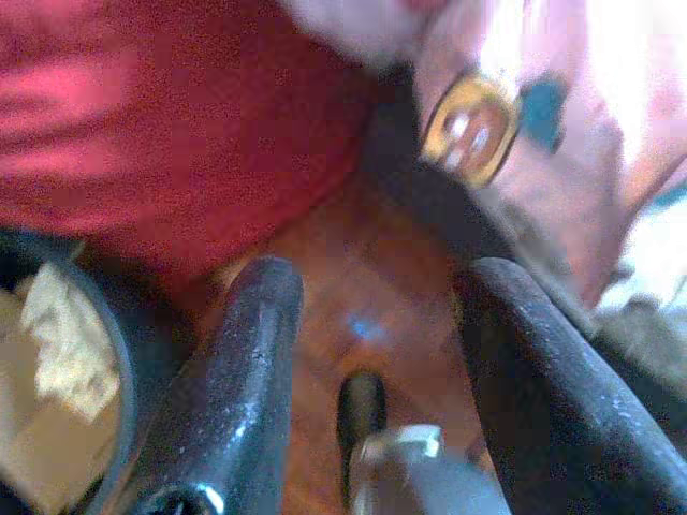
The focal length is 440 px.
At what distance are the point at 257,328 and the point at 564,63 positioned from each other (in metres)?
0.261

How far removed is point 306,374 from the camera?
637mm

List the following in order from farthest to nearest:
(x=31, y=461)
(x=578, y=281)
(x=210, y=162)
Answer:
(x=31, y=461) > (x=210, y=162) > (x=578, y=281)

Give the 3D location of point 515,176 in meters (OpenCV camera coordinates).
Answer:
(0.121, -0.057, 0.305)

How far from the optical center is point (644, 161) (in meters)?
0.240

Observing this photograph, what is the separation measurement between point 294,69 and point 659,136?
0.260 m

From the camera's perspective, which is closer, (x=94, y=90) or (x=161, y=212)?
(x=94, y=90)

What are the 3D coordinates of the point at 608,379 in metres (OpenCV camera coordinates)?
(0.038, 0.018, 0.061)

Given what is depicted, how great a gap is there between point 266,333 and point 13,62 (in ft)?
0.744

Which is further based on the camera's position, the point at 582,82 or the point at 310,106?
the point at 310,106

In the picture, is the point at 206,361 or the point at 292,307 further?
the point at 292,307

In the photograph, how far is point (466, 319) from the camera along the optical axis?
0.320 feet

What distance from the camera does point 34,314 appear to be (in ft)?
1.448

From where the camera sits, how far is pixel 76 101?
0.823 feet

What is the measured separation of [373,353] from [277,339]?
58.8cm

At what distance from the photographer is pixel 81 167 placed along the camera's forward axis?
11.67 inches

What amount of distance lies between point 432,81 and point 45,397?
497 mm

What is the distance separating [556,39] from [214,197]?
327mm

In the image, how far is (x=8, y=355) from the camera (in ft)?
1.493

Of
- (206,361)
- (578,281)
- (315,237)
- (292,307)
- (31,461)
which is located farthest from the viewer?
(315,237)

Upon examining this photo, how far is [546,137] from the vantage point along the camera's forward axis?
275 millimetres

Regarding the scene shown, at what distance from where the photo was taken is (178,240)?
1.544 ft

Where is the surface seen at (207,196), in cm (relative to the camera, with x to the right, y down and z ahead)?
(-13.8, -5.9, 43.0)
